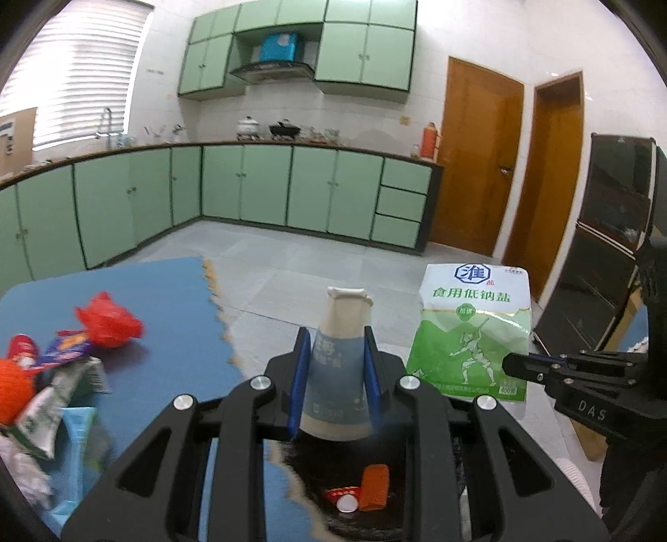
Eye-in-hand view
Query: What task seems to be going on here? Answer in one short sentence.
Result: A gripper seems to be moving a bottle-shaped container over a dark bin, perhaps to throw it away.
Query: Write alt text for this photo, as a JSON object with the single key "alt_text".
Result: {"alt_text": "A black gripper holds a pale bottle-shaped container in a kitchen with green cabinets, while another gripper at the right is by a green and white salt packet."}
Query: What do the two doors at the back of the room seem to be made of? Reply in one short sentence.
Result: They seem to be made of brown wood.
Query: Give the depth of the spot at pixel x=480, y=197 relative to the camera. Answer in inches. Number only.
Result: 87.8
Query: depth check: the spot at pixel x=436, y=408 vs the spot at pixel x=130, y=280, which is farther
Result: spot at pixel x=130, y=280
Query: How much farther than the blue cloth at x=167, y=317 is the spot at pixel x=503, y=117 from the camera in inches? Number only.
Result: 60.9
